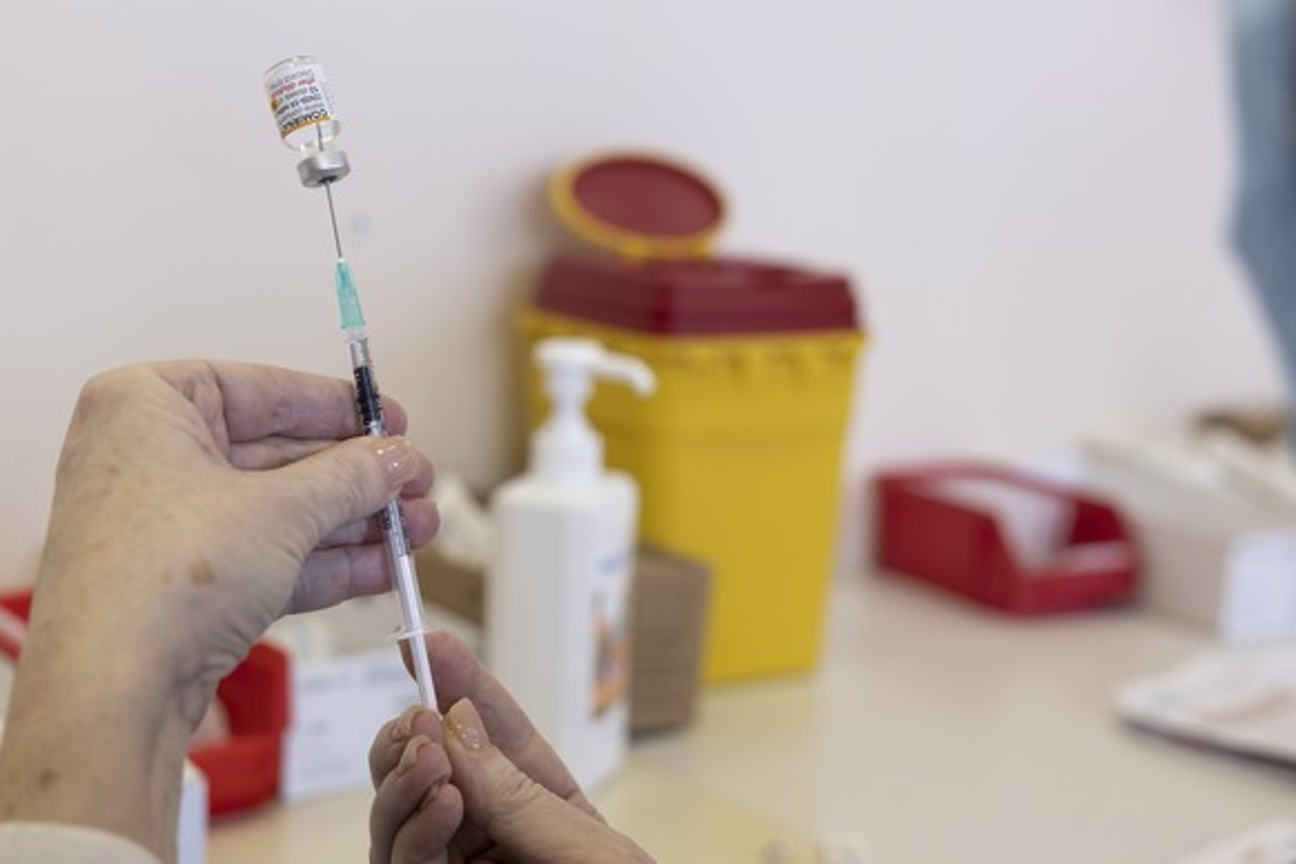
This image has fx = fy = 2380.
depth at the red plastic cap at (698, 295):
133 cm
estimated depth of the red box at (989, 542):
155 cm
the yellow sharps container distance to camera:
135 cm
distance camera to the surface at (128, 248):
114 cm
camera range to the white pump dispenser:
121 cm
the surface at (65, 226) distance from lens:
110 cm
front-most of the surface at (504, 128), the surface at (145, 591):
the surface at (145, 591)
